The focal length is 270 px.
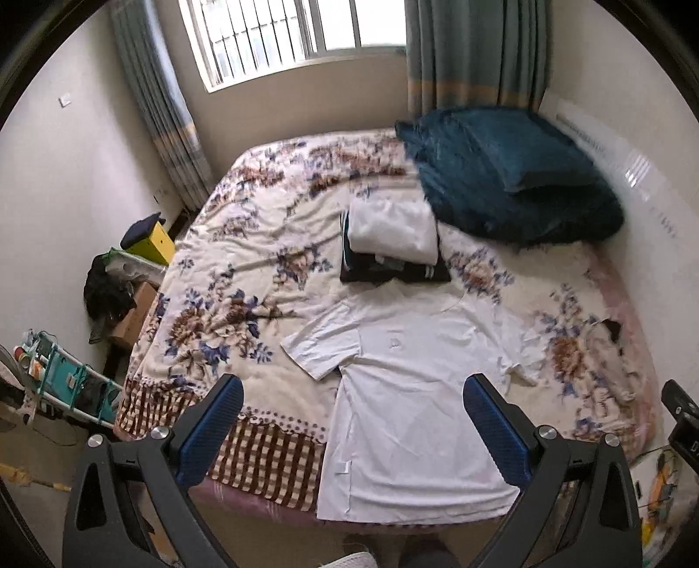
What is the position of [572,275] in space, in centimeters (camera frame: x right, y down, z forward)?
(67.3, -6.0, 61.7)

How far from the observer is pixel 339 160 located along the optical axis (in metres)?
1.031

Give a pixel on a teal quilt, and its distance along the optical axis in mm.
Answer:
[511,184], 592 mm

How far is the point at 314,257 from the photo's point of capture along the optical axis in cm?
73.5

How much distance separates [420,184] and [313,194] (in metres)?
0.381

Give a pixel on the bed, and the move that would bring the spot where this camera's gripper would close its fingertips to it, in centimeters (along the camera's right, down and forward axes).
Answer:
[245, 271], offset (-30.7, -10.2, 60.3)

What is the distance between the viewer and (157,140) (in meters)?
1.193

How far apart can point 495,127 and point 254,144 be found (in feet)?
4.592

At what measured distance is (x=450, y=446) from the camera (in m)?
0.415

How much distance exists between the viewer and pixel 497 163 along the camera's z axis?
645 millimetres

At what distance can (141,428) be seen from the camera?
0.469m

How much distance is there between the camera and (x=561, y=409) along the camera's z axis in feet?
1.368

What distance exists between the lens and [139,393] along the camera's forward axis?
0.523 meters

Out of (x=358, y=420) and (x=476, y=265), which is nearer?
(x=358, y=420)

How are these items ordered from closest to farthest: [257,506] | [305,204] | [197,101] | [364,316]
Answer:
[257,506] < [364,316] < [305,204] < [197,101]

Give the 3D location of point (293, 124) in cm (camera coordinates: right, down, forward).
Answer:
(-35.0, -102.3, 136.2)

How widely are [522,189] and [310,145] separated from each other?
3.273 feet

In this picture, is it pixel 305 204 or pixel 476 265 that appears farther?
pixel 305 204

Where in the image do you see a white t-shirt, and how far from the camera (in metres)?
(410, 393), 0.491 metres
